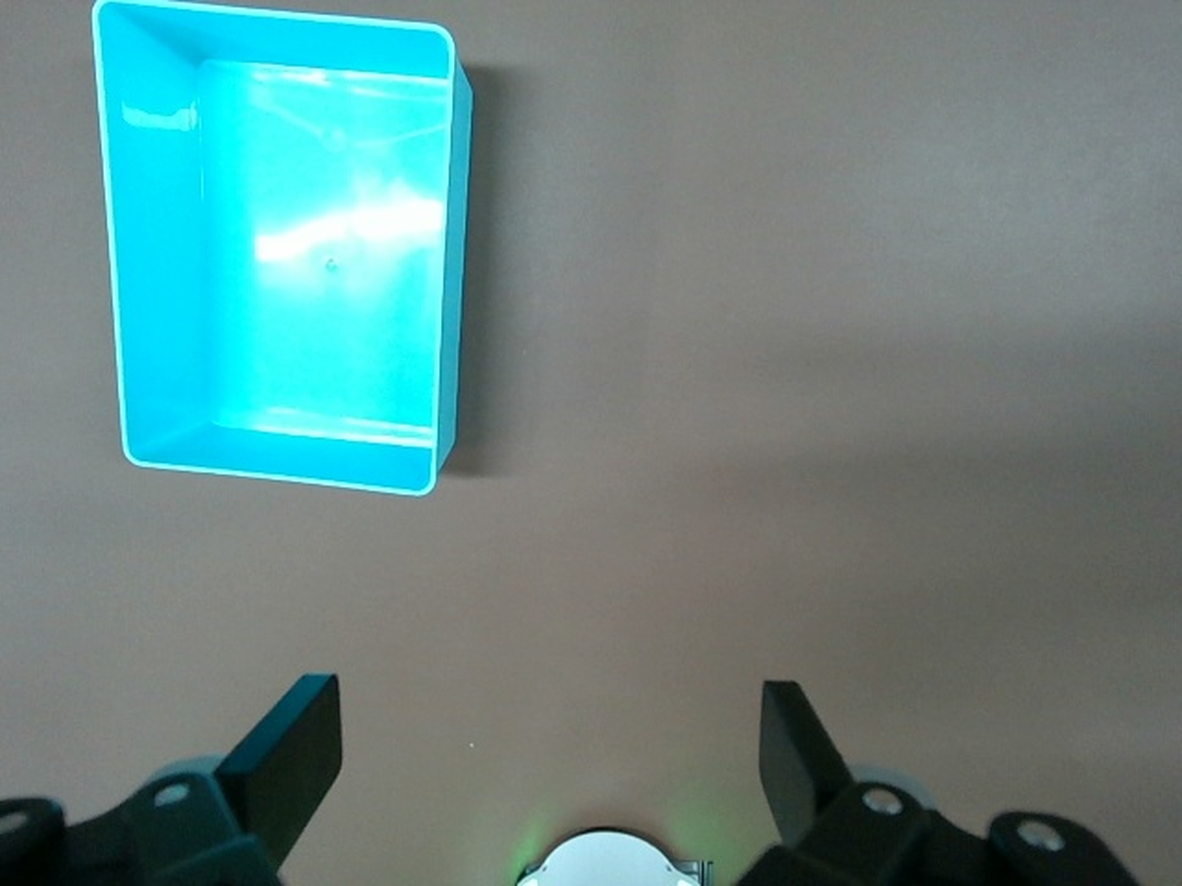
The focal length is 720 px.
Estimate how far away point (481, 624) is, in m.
0.672
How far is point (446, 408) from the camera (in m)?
0.579
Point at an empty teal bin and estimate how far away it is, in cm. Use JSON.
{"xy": [316, 275], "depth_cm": 60.6}
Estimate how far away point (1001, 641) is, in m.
0.654
